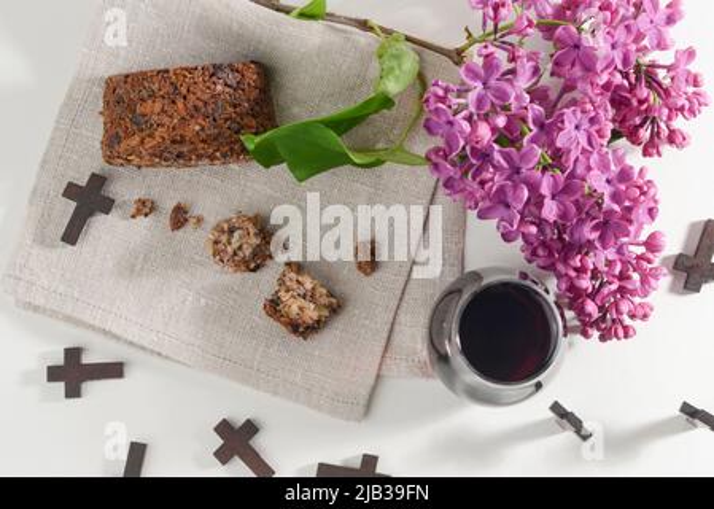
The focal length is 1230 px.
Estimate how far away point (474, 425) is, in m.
0.64
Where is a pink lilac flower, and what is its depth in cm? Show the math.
Location: (487, 85)
Edge pixels: (473, 62), (498, 105)
Size in pixels = sqrt((498 - 473)^2 + (105 - 62)^2) = 50 px
True size ≈ 2.0 cm
Depth = focal length * true size / size in pixels = 1230 * 2.0 / 50 = 49.2 cm
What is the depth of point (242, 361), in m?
0.63
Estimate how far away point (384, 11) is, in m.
0.63
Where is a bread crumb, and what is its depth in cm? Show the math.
Location: (301, 303)
Edge pixels: (279, 279), (323, 326)
Size in pixels = sqrt((323 - 279)^2 + (326 - 279)^2) = 64 px
True size ≈ 3.3 cm
Depth = focal length * true size / size in pixels = 1230 * 3.3 / 64 = 63.4 cm
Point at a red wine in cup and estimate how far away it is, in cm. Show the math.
Location: (508, 333)
Edge pixels: (496, 283), (519, 382)
Size in pixels = sqrt((519 - 496)^2 + (382 - 283)^2) = 102 px
True size ≈ 4.7 cm
Depth = focal length * true size / size in pixels = 1230 * 4.7 / 102 = 56.7 cm
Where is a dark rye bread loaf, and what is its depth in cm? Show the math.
Location: (185, 115)
Edge pixels: (104, 129), (271, 101)
Size in pixels = sqrt((271 - 104)^2 + (129 - 101)^2) = 169 px
True size ≈ 8.1 cm
Depth = focal length * true size / size in pixels = 1230 * 8.1 / 169 = 59.0 cm
